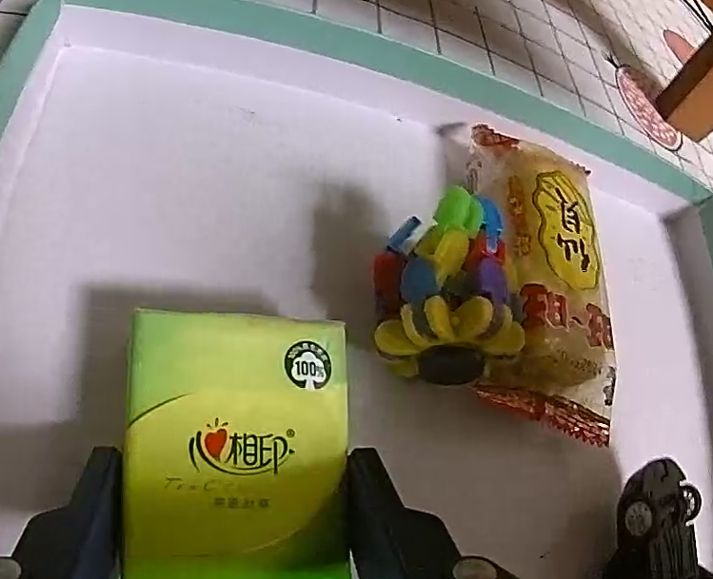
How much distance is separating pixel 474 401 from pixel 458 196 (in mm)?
61

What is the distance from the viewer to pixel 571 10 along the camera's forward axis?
339 mm

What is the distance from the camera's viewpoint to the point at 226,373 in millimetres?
114

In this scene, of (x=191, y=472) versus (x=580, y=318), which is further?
(x=580, y=318)

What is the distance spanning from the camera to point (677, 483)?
0.533 ft

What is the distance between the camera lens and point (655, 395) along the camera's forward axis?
212mm

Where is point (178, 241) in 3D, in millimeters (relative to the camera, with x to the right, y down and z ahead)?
(-47, -13, 151)

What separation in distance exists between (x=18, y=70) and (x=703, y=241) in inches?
11.51

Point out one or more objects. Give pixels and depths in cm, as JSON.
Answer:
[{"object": "green tissue pack", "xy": [233, 403], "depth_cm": 11.2}, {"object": "car", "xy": [662, 508], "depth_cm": 15.5}]

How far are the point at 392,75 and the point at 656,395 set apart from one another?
15.8 cm

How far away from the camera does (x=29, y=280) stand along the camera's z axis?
0.423 ft

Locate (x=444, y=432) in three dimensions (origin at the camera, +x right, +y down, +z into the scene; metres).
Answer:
(0.026, 0.040, 0.162)

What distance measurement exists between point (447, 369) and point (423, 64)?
107 millimetres

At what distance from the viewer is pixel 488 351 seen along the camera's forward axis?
143 millimetres

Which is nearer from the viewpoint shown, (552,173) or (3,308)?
(3,308)

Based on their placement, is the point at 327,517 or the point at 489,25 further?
the point at 489,25

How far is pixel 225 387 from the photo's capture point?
0.113 meters

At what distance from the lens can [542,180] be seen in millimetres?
184
